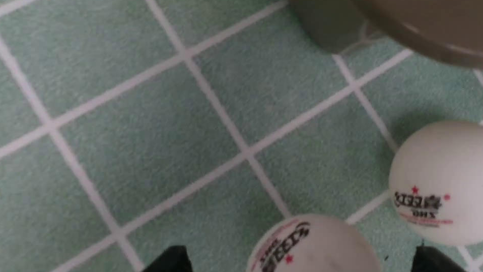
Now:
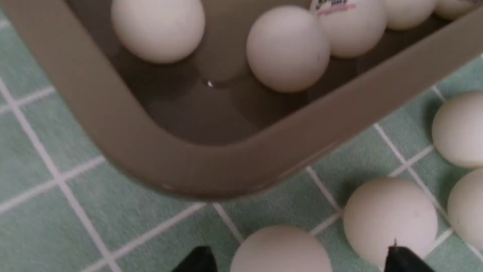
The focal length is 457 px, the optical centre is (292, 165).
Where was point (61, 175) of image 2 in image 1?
[185, 48]
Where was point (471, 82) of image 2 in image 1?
out of view
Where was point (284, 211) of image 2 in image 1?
[439, 106]
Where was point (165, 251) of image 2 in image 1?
[307, 146]
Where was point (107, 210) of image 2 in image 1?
[241, 94]
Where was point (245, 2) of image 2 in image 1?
out of view
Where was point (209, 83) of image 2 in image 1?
out of view
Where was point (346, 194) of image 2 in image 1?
out of view
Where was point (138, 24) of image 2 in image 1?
out of view
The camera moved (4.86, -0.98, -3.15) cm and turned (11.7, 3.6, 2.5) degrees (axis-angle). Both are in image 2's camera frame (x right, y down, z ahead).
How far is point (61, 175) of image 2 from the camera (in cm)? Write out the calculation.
Match in image 1: (185, 48)
Lens distortion: small
With the camera's turn undone = (185, 48) rotated by (-11.7, -3.6, -2.5) degrees = (155, 148)
Disparity in x = 155 - 61 = 94 px
Pixels from centre = 155 - 292 = -137 px
Depth = (focal length × move right - pixels from centre × move ahead) / disparity = (457 × 4.86 - (-137) × (-3.15)) / 94 = (2221.02 - 431.55) / 94 = 1789.47 / 94 = 19.0 cm
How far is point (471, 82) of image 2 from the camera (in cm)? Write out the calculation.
Match in image 1: out of view, so can't triangulate
Depth ≈ 27.6 cm
